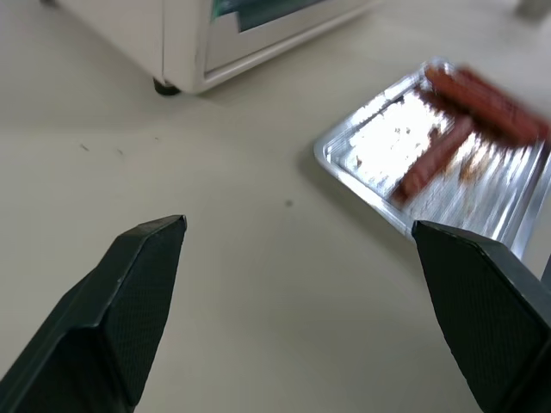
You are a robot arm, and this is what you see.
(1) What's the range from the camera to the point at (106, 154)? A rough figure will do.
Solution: 0.19 metres.
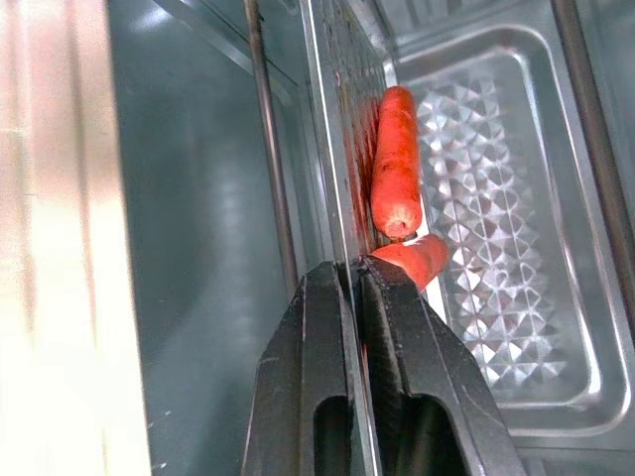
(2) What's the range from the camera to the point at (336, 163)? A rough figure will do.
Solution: 0.10 metres.
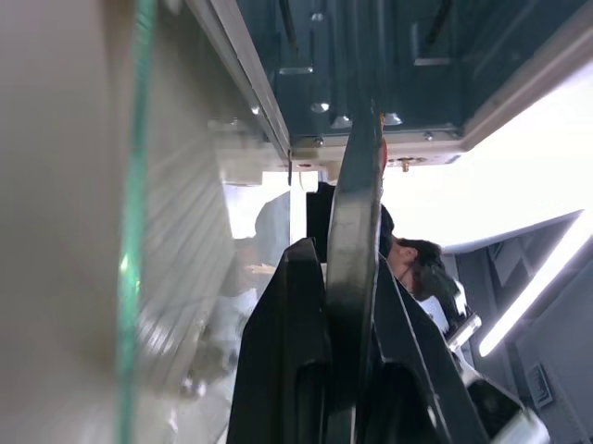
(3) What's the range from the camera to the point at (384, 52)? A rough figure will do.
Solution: 0.31 metres.
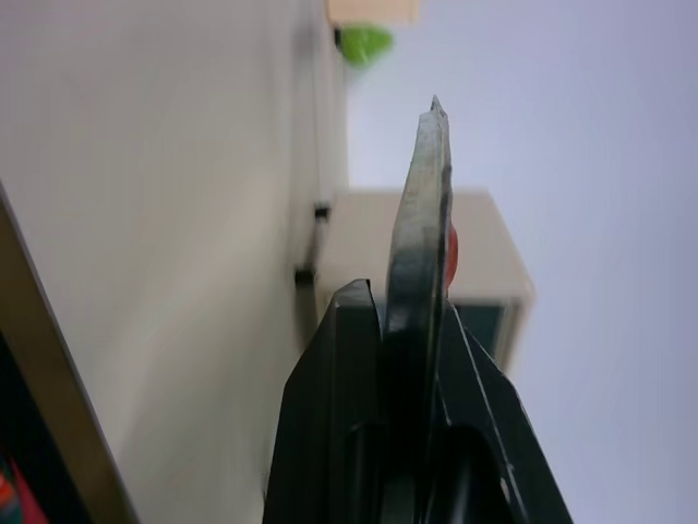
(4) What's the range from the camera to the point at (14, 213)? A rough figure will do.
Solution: 0.07 metres.
